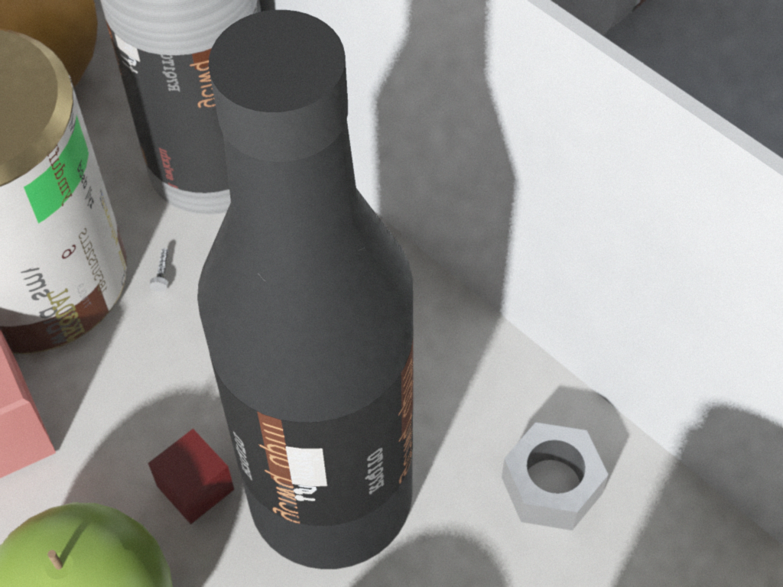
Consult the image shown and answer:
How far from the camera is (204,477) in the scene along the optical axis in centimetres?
46.8

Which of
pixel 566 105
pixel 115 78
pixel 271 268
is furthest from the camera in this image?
pixel 115 78

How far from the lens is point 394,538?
1.559 feet

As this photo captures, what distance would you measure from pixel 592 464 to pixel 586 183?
10.9 centimetres

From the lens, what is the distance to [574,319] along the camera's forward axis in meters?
0.483

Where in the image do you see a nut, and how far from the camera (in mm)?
[565, 452], 483 mm

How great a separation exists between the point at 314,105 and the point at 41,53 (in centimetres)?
20.3

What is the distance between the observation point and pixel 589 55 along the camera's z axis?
37.8cm

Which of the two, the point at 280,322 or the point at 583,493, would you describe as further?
the point at 583,493

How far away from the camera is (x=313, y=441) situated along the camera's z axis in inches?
15.09

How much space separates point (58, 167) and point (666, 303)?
20.6 cm

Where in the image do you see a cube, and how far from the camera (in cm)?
(191, 476), 46.8 cm

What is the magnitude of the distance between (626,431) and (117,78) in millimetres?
274

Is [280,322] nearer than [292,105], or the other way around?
[292,105]

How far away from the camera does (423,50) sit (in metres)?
0.444

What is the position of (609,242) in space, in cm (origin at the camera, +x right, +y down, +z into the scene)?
(7.1, -1.7, 43.3)

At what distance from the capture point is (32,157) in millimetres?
434

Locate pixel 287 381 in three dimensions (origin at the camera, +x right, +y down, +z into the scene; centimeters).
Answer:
(-2.8, 2.3, 35.4)

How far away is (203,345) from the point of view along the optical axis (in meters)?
0.520
